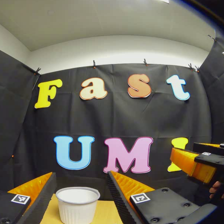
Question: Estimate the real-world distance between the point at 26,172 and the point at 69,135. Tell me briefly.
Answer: Somewhere around 20.9in.

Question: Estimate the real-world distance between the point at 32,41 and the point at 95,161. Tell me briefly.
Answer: Somewhere around 90.2in.

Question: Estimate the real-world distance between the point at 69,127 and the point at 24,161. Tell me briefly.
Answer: Somewhere around 20.2in.

